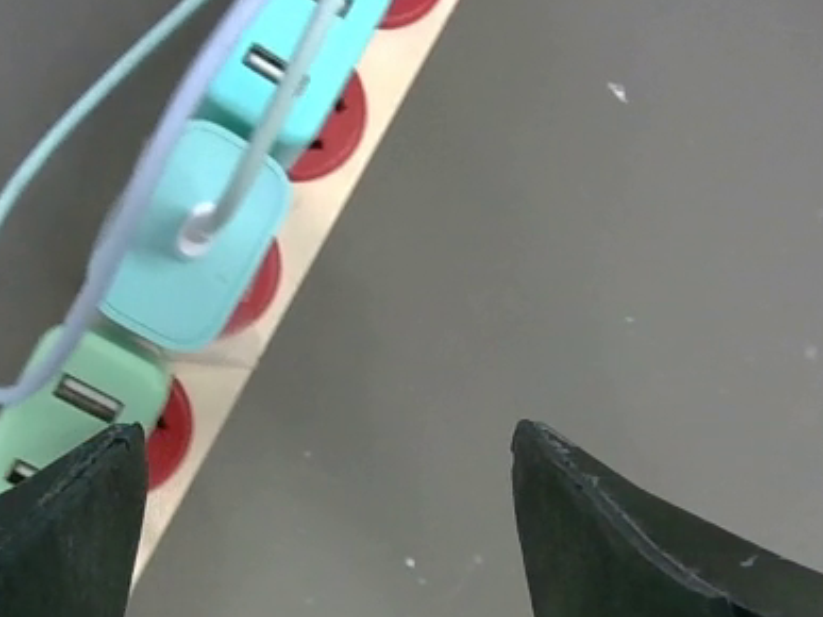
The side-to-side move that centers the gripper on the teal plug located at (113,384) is 39 millimetres left.
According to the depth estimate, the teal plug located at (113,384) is 154 millimetres from the camera.
